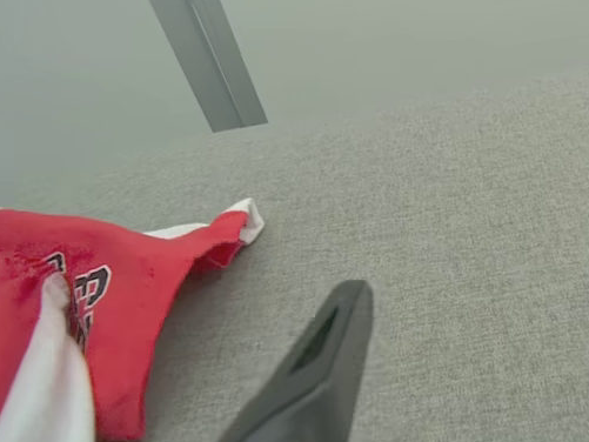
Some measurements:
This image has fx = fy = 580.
- Which one is more distant from the lens: point x=294, y=14 or point x=52, y=437? Tell me briefly.
- Point x=294, y=14 is further away.
- I'd like to know the distance between point x=84, y=416 and point x=92, y=84. Tell me briefly.
- Straight line: 64.8 centimetres.
- Point x=84, y=416 or point x=92, y=84, which one's closer? Tell me briefly.
- It's point x=84, y=416.
- Camera-to-point x=436, y=223 range? Tell me briefly.
- It's roughly 25.4 centimetres from the lens.
- What is the direct line distance between point x=436, y=223 and point x=434, y=199? Tell me briefly.
- Approximately 2.1 centimetres.
- How far away does point x=64, y=312 sit from the point where this was shot? Tell me briefly.
- 23.8 centimetres.
- What distance is point x=434, y=199 from the camera at? Tell me briefly.
- Close to 27.0 centimetres.
